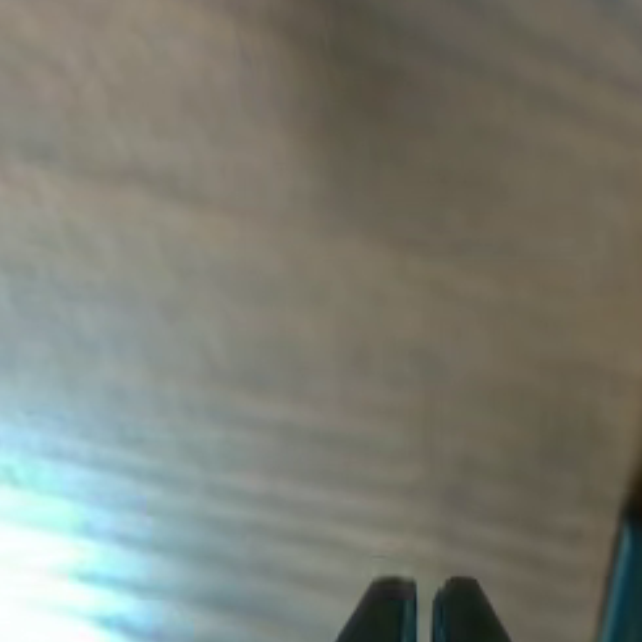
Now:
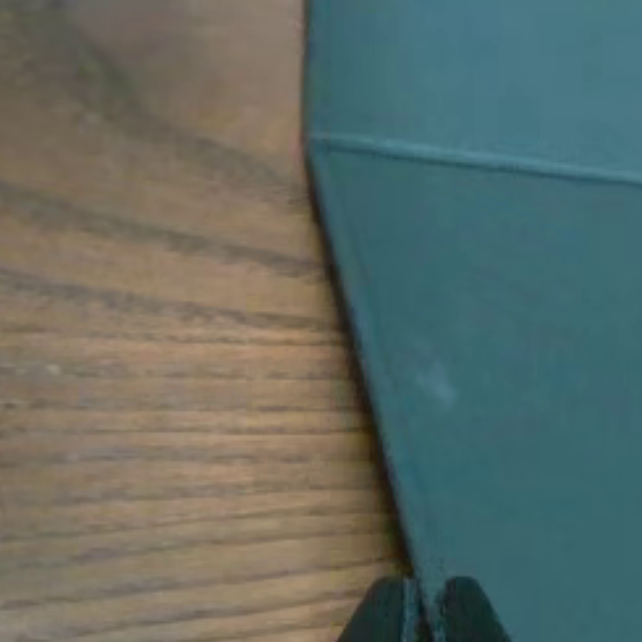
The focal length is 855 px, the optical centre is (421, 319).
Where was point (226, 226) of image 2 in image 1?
[641, 75]
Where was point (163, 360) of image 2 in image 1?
[587, 153]
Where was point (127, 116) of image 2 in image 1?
out of view
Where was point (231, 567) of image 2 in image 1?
[604, 300]
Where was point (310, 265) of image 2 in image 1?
out of view
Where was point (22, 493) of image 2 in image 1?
[495, 212]
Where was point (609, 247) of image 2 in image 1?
out of view
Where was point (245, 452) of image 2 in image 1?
[626, 227]
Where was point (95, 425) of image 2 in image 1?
[541, 183]
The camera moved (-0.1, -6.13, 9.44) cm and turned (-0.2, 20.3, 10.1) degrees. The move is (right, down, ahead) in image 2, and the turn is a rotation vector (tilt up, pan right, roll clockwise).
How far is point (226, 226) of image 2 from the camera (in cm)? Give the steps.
Same point in image 1: (641, 75)
Lens distortion: small
Corrected for the turn = (641, 75) rotated by (0.2, -20.3, -10.1) degrees = (289, 69)
Disparity in y = 69 − 226 = -157 px
Pixels from centre = 69 − 319 = -250 px
Depth = (focal length × move down − pixels from centre × move ahead) ÷ disparity = (855 × (-6.13) − (-250) × 9.44) ÷ (-157) = (-5241.15 − (-2360)) ÷ (-157) = -2881.15 ÷ (-157) = 18.4 cm
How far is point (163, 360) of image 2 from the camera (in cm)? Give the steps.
Same point in image 1: (587, 153)
Lens distortion: small
Corrected for the turn = (587, 153) rotated by (0.2, -20.3, -10.1) degrees = (250, 150)
Disparity in y = 150 − 360 = -210 px
Pixels from centre = 150 − 319 = -169 px
Depth = (focal length × move down − pixels from centre × move ahead) ÷ disparity = (855 × (-6.13) − (-169) × 9.44) ÷ (-210) = (-5241.15 − (-1595.36)) ÷ (-210) = -3645.79 ÷ (-210) = 17.4 cm
